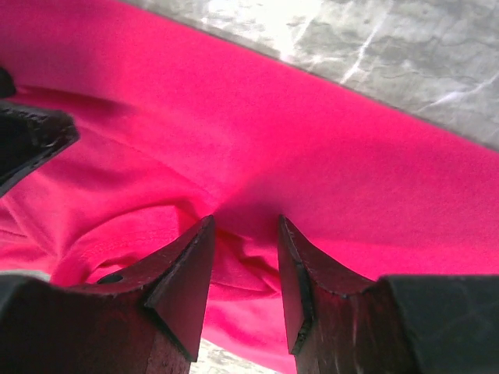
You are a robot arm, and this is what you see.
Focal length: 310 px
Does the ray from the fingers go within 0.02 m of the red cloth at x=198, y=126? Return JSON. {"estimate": false}
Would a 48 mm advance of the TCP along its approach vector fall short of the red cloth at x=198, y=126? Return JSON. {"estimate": false}
